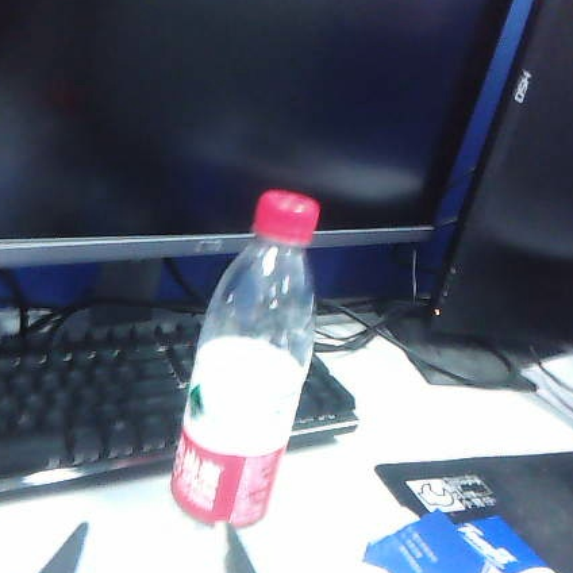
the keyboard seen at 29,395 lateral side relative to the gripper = left
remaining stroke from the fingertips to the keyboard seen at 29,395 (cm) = 26.7
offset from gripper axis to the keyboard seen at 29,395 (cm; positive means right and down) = -12.1, 19.0
